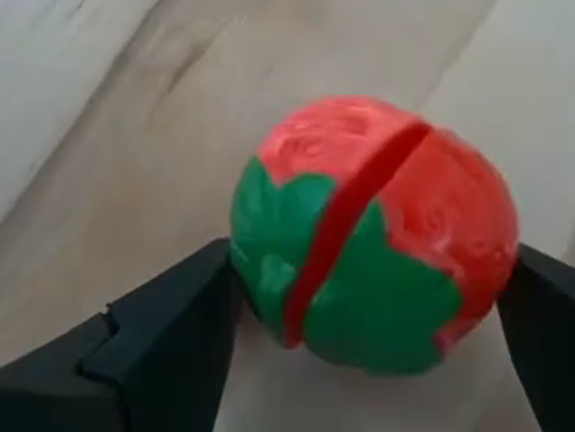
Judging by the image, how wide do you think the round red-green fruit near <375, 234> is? 0.044 meters
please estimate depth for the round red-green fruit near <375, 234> 0.080 meters
